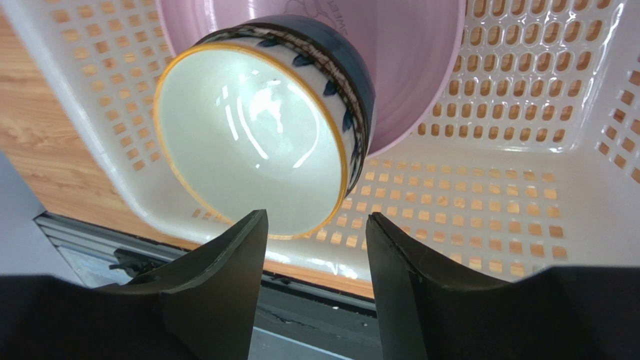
(1) Are my finger tips less than 24 cm off from the pink plate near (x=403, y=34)? Answer in JSON.
Solution: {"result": true}
(2) Would lining up on the leaf-patterned bowl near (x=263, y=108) mean heading right? Answer in JSON.
Solution: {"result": false}
(3) How far does the arm still need to advance before the fingertips are even with the leaf-patterned bowl (cm)? Answer in JSON.
Solution: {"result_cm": 4.2}
